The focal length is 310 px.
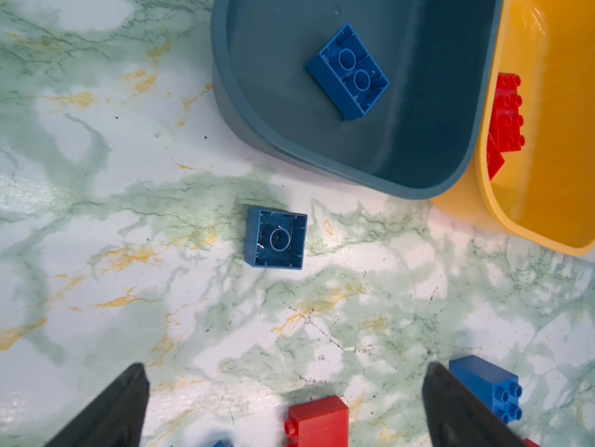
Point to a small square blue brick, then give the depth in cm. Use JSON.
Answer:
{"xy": [276, 239], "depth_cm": 19.7}

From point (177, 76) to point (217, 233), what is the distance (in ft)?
0.296

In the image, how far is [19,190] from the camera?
148mm

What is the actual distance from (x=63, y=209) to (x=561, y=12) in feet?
1.455

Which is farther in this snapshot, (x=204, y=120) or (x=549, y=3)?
(x=549, y=3)

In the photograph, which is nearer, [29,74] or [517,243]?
[29,74]

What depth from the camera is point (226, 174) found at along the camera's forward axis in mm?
193

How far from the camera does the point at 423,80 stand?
0.232m

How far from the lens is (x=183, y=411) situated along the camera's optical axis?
19.1 centimetres

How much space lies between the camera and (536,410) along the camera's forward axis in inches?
13.71

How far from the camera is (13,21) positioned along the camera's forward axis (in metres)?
0.142

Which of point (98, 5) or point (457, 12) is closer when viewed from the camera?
point (98, 5)

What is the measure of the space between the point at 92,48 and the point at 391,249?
0.767 ft

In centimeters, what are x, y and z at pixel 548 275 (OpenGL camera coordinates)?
(26.4, -5.0, -35.0)

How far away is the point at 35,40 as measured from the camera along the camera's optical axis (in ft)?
0.479

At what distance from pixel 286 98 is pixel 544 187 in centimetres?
26.2

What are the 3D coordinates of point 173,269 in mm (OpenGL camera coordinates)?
(-73, -24, -183)

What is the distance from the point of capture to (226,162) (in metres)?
0.193
